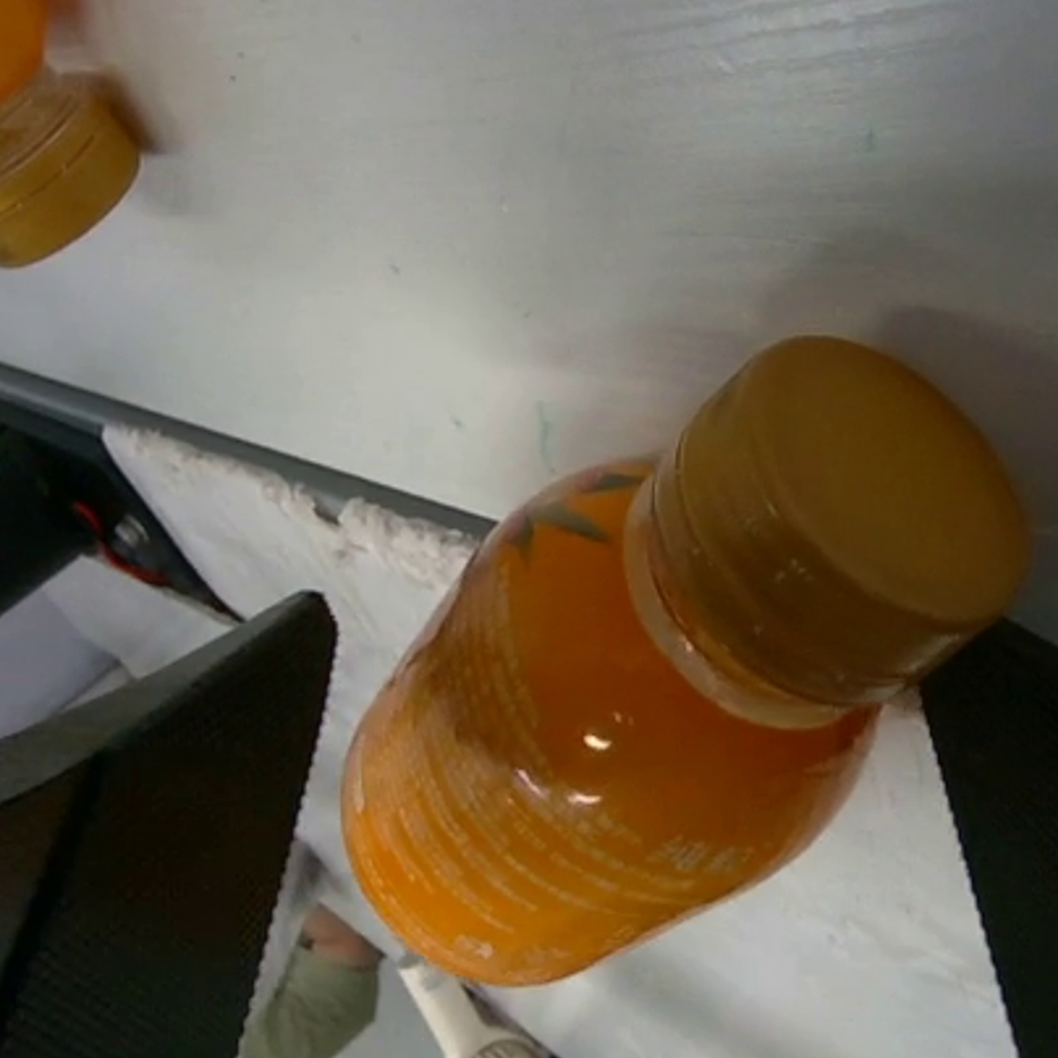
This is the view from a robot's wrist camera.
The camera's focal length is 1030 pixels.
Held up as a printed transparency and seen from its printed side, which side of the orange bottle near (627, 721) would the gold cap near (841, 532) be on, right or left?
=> right
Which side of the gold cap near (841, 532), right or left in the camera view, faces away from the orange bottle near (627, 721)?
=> right
